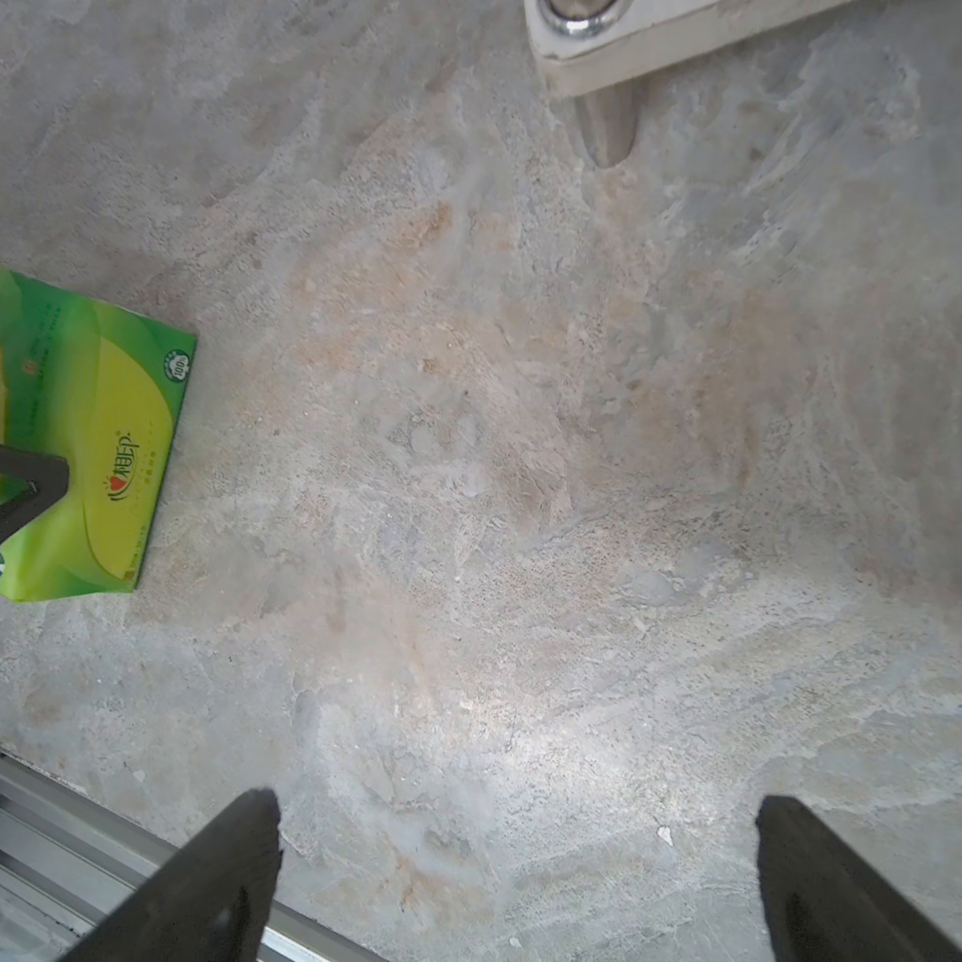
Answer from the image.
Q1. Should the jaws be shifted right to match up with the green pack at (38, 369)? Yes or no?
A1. No

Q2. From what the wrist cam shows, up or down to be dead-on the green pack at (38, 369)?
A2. up

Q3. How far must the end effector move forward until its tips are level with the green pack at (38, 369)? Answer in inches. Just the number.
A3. 7.1

